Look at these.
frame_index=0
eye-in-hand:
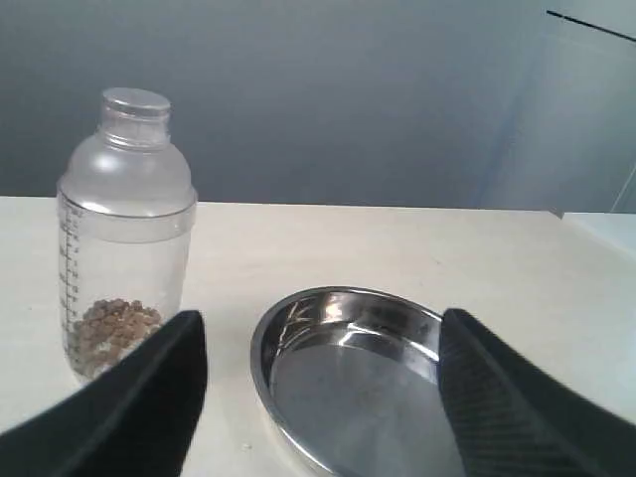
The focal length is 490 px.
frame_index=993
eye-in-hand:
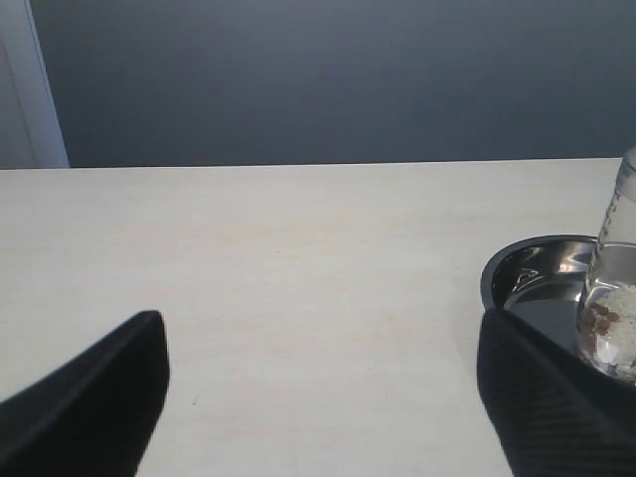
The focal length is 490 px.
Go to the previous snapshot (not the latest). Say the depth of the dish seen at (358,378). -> 44.9cm
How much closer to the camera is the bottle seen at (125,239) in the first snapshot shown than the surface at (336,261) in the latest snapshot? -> 18.6cm
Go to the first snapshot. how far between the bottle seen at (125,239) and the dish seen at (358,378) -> 25.0cm
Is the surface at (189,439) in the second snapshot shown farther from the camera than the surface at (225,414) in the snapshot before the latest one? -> No
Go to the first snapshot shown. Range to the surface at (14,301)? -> 44.0cm
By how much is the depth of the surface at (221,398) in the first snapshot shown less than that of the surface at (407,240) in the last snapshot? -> 13.9cm
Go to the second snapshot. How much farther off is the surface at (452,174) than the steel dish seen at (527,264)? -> 23.8cm
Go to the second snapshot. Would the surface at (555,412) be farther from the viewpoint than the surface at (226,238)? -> No
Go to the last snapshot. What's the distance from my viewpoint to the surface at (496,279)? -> 41.9cm
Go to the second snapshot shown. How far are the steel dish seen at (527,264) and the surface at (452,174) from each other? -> 26.0cm
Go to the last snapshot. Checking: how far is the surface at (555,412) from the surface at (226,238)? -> 46.9cm
